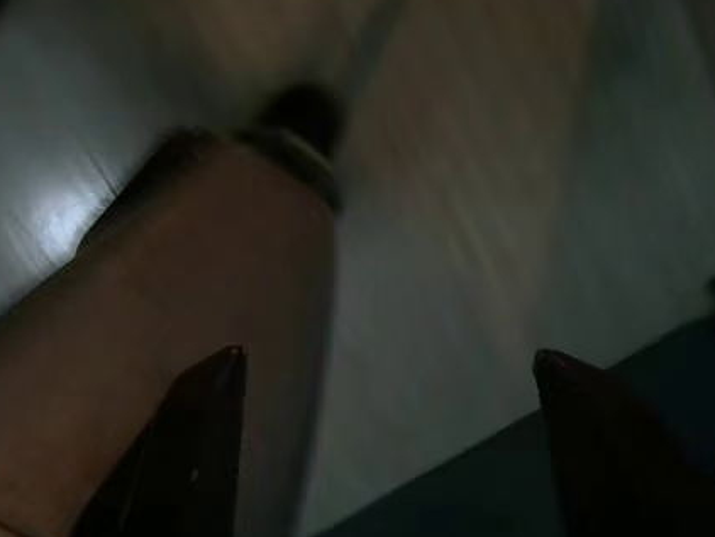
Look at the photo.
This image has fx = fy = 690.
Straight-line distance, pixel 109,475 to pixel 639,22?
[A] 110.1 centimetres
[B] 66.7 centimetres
[B] 66.7 centimetres

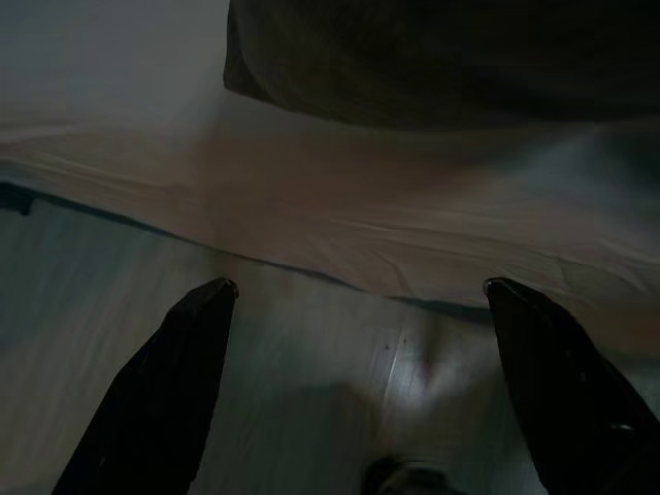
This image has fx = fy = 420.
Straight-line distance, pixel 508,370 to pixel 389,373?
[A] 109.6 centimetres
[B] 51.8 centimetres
[B] 51.8 centimetres

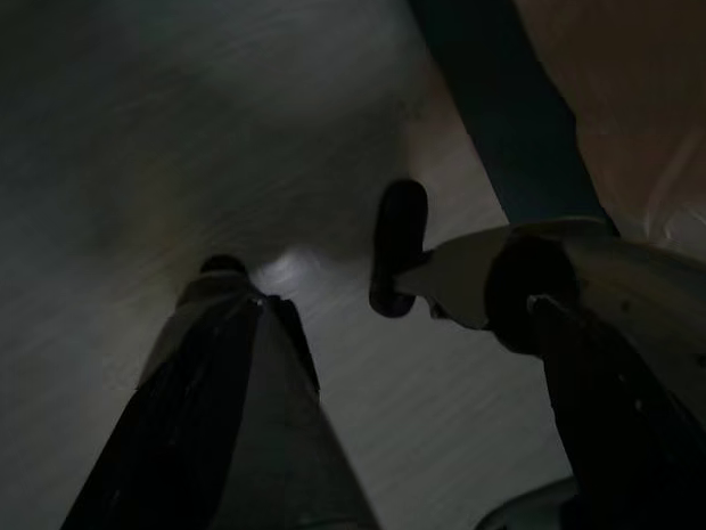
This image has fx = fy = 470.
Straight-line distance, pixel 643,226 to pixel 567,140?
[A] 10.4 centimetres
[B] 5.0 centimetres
[A] 10.4 centimetres

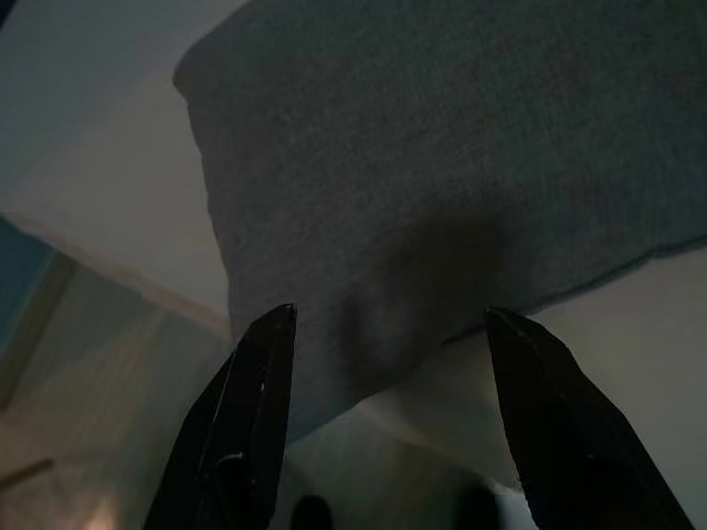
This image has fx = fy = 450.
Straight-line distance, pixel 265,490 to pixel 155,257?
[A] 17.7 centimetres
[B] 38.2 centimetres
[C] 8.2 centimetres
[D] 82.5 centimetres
[B] 38.2 centimetres

